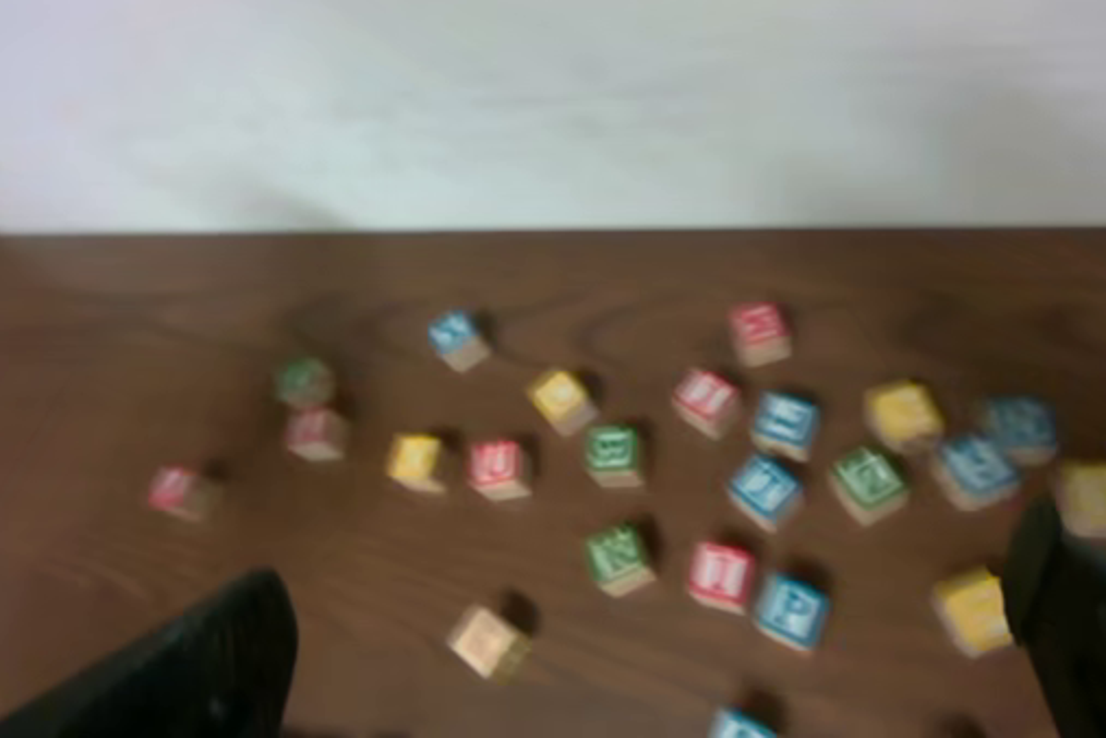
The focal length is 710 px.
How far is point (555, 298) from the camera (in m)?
0.581
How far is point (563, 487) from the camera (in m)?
0.495
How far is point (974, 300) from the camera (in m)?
0.492
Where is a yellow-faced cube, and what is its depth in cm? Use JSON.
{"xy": [969, 599], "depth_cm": 37.2}
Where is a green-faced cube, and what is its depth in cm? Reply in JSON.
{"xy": [620, 566], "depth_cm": 42.8}
